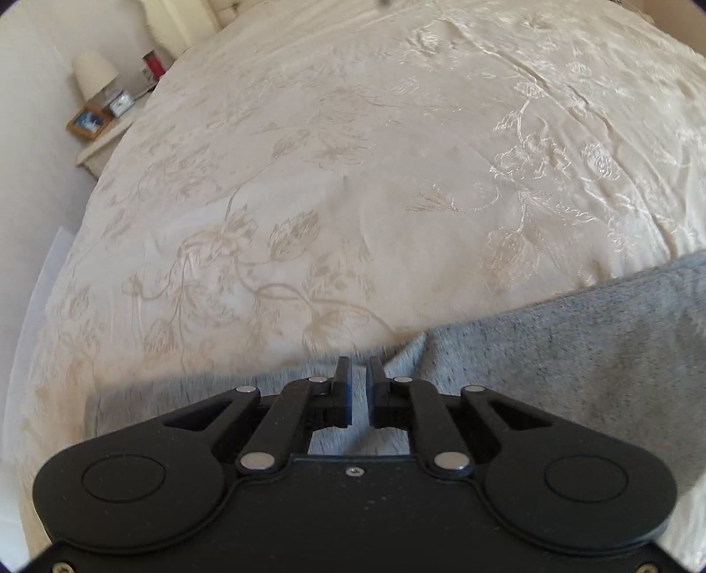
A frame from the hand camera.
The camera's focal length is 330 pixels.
> Between the grey marl knit pants located at <551, 352> and the cream floral-embroidered bedspread located at <353, 154>, what's the distance? Tell me briefly.
It's about 27.5 cm.
> Quick sanity check: the cream floral-embroidered bedspread located at <353, 154> more than 80 cm out from the camera? Answer yes or no.
no
> Relative to the camera, is pixel <123, 198> nearer than the grey marl knit pants located at <551, 352>? Answer yes or no.
no
> What's the camera depth reading for pixel <510, 355>? Tell me briefly.
20.4 cm from the camera.
> What's the 3D distance pixel <510, 355> to pixel <546, 405>? Tell me briefly.
Approximately 4.4 cm.
> what is distance between pixel <340, 247> and pixel <586, 257>
Tell me briefly.
Around 20.9 cm, point to point.
> How far off is pixel <586, 257> from whoever took this picture? Tell me briefly.
Looks like 21.9 cm.
